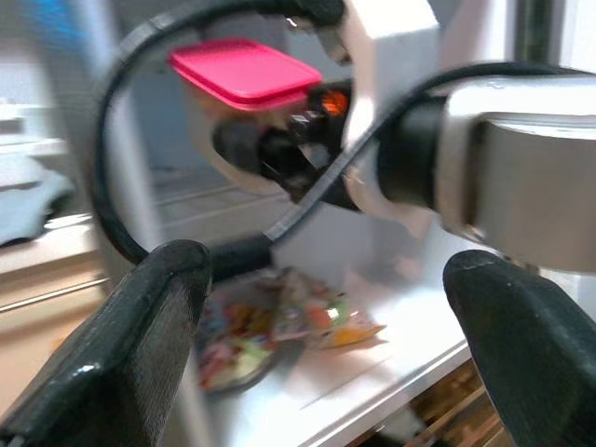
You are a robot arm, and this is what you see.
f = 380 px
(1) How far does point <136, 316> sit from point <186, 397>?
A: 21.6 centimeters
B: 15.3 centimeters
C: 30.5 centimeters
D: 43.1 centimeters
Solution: A
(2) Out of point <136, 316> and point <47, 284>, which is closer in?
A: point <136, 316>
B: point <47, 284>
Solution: A
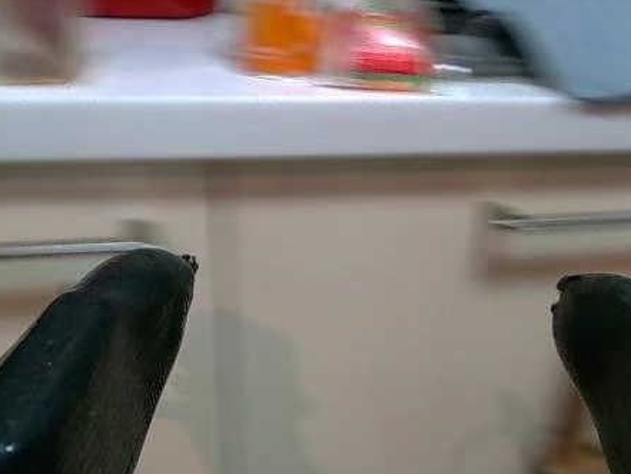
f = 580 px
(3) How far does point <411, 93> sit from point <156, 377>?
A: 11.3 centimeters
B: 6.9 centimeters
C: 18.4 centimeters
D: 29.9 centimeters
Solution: D
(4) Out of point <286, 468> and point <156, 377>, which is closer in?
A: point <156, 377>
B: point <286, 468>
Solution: A
